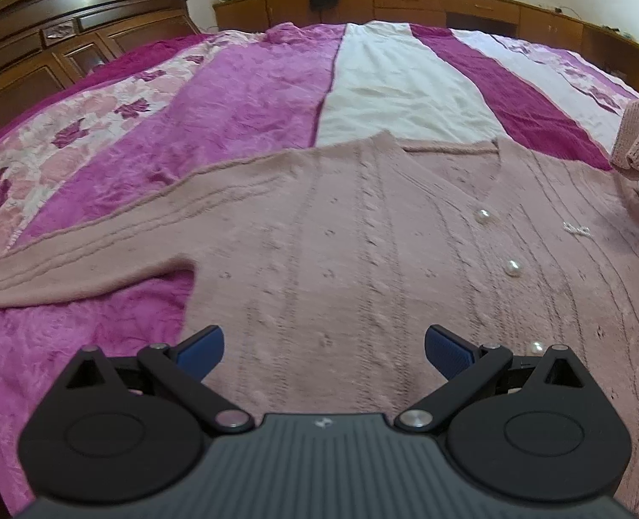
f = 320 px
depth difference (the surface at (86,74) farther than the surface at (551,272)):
51.2 cm
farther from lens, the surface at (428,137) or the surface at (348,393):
The surface at (428,137)
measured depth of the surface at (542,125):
38.8 cm
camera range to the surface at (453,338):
11.1 cm
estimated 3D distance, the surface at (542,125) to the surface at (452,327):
43.7 cm
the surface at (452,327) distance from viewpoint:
18.5 cm
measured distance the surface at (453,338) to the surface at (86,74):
123.2 cm
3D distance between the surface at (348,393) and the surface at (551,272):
18.2 cm
